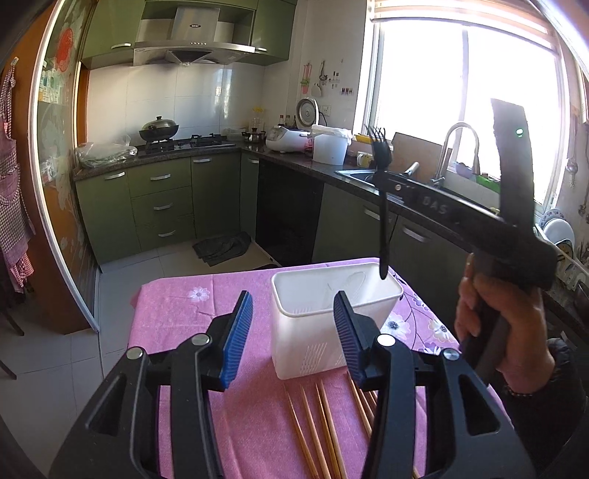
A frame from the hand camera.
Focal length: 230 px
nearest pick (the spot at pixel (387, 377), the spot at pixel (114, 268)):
the spot at pixel (387, 377)
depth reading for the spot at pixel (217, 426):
0.21 m
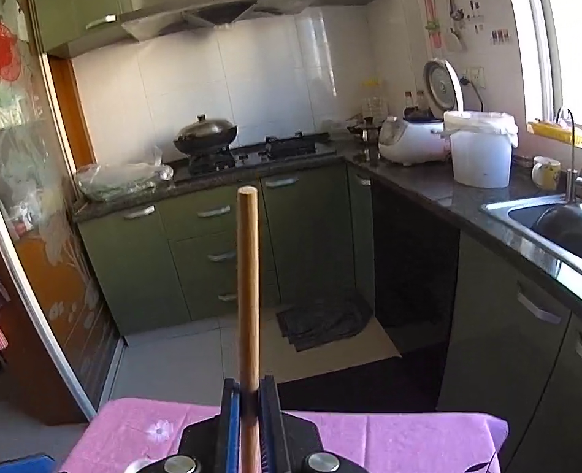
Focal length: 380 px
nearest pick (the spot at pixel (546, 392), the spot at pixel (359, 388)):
the spot at pixel (546, 392)
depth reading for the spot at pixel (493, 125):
0.99 m
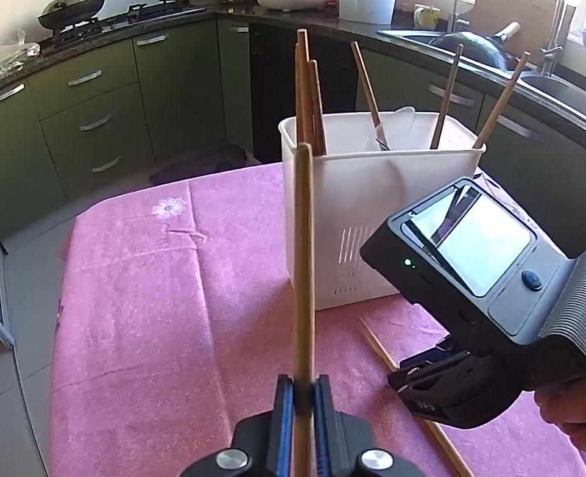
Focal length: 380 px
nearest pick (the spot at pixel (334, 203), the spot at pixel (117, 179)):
the spot at pixel (334, 203)
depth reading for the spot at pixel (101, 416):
0.25 m
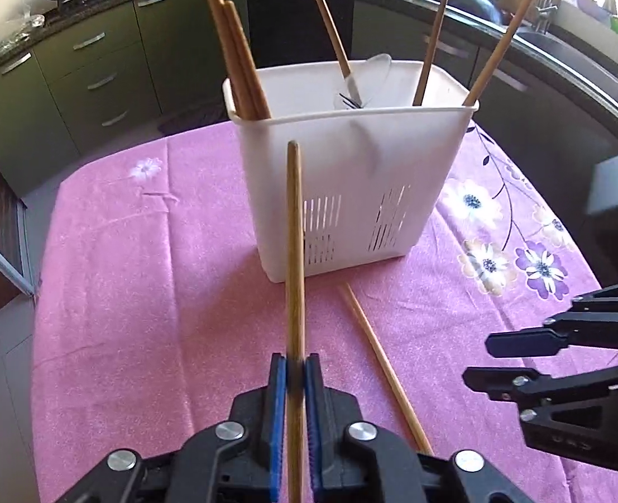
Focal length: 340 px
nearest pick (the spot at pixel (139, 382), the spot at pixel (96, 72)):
the spot at pixel (139, 382)
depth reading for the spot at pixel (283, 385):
0.10 m
